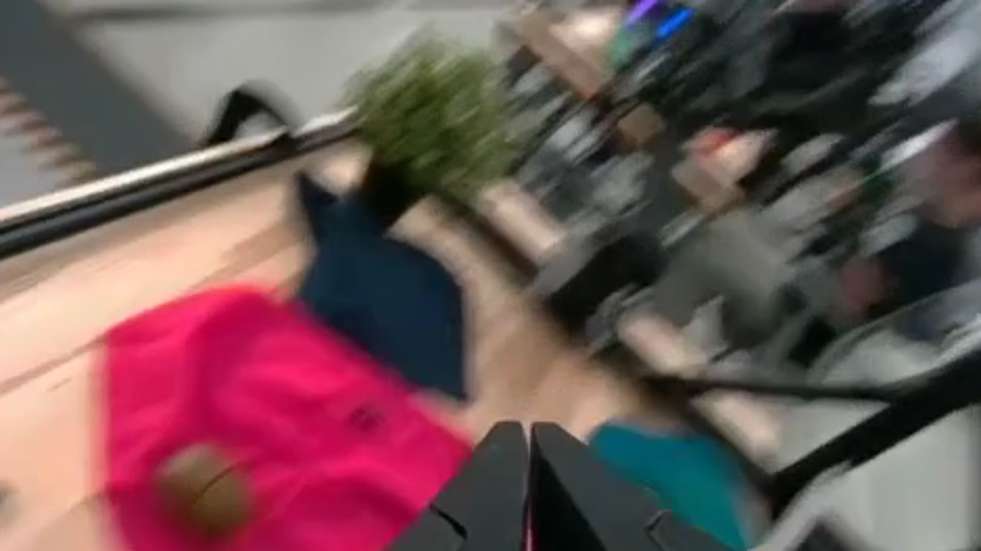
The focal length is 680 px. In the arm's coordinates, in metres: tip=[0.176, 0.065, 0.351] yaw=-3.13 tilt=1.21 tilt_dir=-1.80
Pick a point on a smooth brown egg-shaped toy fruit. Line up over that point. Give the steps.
Smooth brown egg-shaped toy fruit: at (201, 483)
Going straight down, the gripper lands: below the image
Gap right in the image ≈ -0.013 m
Gap up in the image ≈ 0.178 m
Image right, in the arm's axes = (cos(yaw), sin(yaw)) = (cos(-3.13), sin(-3.13)) = (-1.000, -0.012)
Image up, in the arm's axes = (-sin(yaw), cos(yaw)) = (0.012, -1.000)
Move = gap right · image right + gap up · image up = -0.013 · (-1.000, -0.012) + 0.178 · (0.012, -1.000) = (0.015, -0.178) m
New position = tip + move = (0.176, 0.065) + (0.015, -0.178) = (0.191, -0.113) m
Distance to move = √(0.015² + (-0.178)²) = 0.179 m
Lined up to begin with (within 0.02 m)? 0.179 ≥ 0.02, so no
